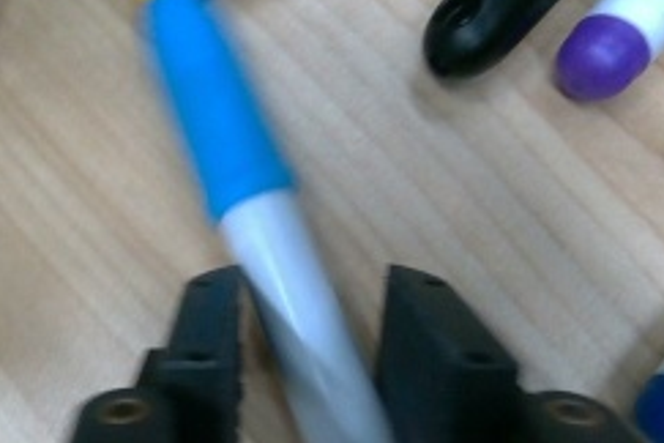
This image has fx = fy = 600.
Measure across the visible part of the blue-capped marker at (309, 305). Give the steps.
Real size ≈ 1.2 cm
Edges: (265, 325), (335, 295)
Size in the image = √((335 - 265)² + (325 - 295)²) = 76 px
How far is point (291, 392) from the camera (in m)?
0.089
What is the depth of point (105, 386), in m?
0.114
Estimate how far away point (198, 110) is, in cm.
10.8
